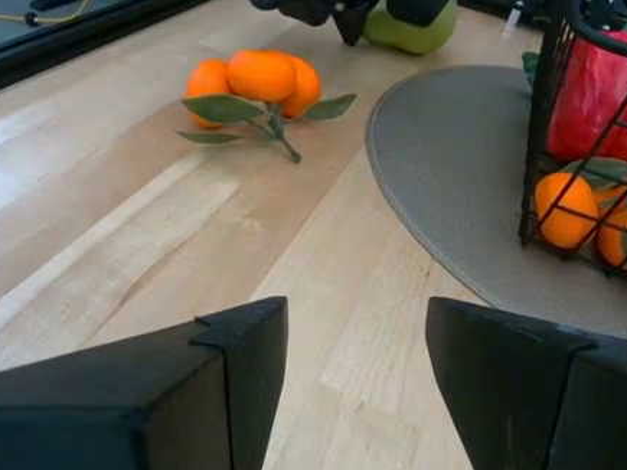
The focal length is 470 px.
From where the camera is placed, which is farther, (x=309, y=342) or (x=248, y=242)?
(x=248, y=242)

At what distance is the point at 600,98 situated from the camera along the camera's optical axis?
0.920 feet

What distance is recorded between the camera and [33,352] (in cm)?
19.5

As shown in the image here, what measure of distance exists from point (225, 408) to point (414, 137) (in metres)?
0.33

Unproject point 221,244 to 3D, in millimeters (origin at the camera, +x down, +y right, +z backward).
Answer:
(5, -50, -255)

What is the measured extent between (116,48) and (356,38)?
221 millimetres

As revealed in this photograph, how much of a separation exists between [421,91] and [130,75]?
0.812ft

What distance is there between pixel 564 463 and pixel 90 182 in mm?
280

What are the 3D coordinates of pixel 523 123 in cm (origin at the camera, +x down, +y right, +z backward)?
(-9.7, 18.3, -40.4)

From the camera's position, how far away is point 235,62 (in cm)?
29.4

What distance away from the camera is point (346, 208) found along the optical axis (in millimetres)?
292

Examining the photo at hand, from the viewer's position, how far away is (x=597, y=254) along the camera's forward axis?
0.931 ft

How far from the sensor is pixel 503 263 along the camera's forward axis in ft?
0.89

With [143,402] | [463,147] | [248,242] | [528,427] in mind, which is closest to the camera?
[143,402]

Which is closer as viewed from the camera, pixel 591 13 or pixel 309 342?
pixel 309 342

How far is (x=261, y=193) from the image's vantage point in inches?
11.41

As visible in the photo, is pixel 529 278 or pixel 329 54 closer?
pixel 529 278

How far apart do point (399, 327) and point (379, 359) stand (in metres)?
0.02

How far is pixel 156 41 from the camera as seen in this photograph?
42.2 centimetres

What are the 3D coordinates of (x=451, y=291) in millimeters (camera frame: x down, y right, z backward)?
(31, 75, -253)

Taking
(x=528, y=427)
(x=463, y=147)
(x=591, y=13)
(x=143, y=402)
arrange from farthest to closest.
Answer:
(x=591, y=13)
(x=463, y=147)
(x=528, y=427)
(x=143, y=402)

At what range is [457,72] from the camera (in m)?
0.46

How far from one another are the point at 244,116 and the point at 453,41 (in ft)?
1.14
